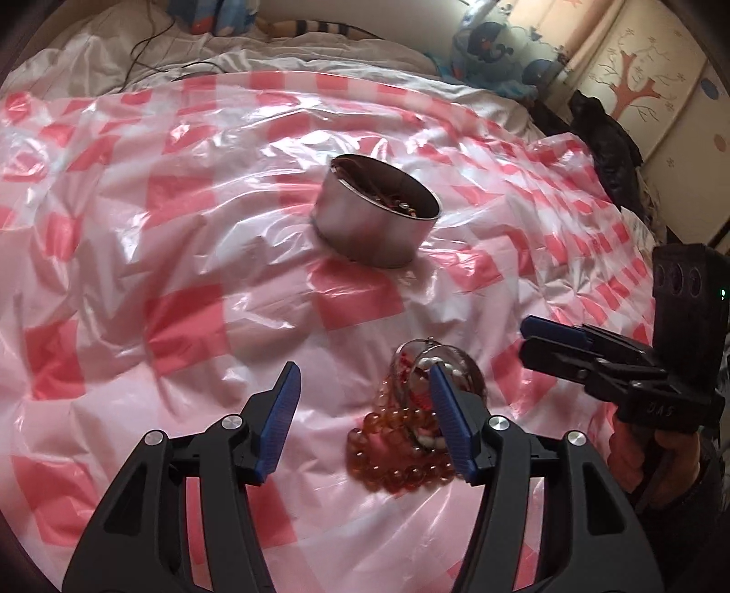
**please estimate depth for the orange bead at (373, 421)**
Approximately 0.149 meters

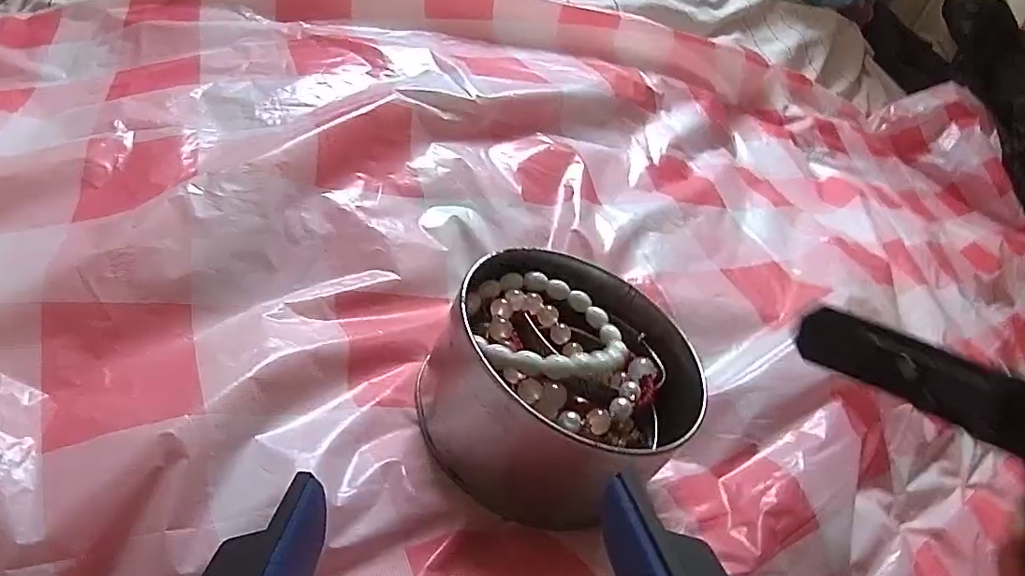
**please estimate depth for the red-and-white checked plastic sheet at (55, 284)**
Approximately 0.166 meters

